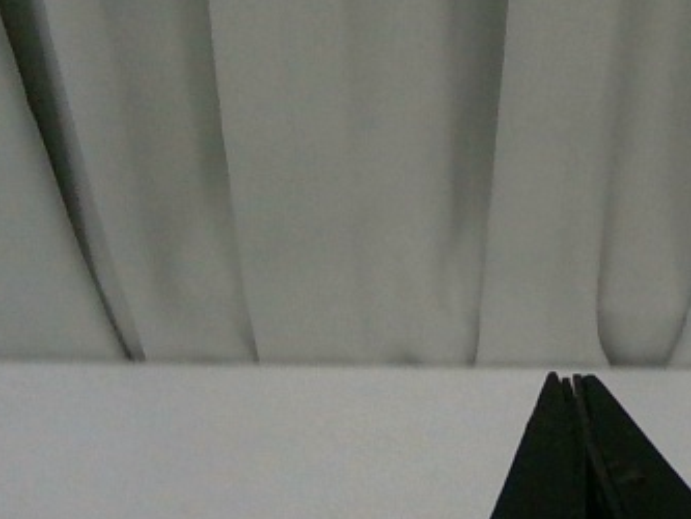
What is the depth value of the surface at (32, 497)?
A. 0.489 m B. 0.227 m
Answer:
A
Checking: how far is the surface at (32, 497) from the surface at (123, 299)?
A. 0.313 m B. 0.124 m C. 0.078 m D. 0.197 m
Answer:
B
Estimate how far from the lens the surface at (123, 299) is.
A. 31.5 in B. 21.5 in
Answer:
B
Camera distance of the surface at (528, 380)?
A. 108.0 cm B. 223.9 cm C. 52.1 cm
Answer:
C
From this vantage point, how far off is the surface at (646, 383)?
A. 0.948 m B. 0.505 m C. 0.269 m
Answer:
B
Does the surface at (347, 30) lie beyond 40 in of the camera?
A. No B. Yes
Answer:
A
